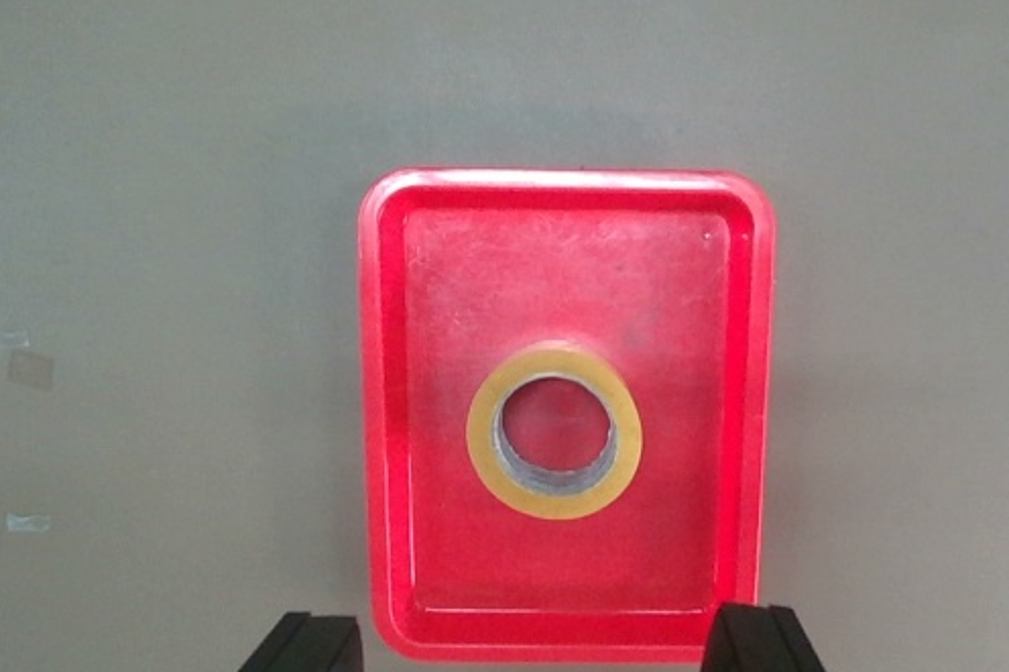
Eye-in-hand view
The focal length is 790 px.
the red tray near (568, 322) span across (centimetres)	26.2
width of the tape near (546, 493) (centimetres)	11.0
